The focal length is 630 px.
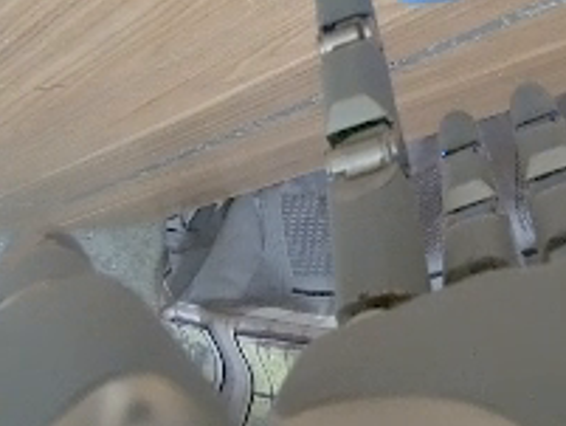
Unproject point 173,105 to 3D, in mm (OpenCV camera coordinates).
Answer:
(-76, -74, 472)

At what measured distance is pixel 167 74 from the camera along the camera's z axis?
408 mm

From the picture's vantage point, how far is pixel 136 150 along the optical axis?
1.979 ft

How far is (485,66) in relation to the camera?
47.5 cm

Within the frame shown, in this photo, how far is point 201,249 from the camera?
1043 millimetres

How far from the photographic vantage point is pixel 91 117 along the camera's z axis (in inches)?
18.74

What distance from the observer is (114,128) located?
1.686 ft

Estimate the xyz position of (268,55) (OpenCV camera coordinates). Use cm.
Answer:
(-0.7, -9.2, 39.2)

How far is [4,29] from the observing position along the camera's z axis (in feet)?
1.042

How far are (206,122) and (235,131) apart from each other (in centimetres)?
5.0

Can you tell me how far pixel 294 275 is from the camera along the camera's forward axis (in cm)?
89.1

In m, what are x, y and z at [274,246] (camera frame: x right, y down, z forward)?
(-0.004, 0.040, 0.929)

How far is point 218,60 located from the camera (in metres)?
0.393
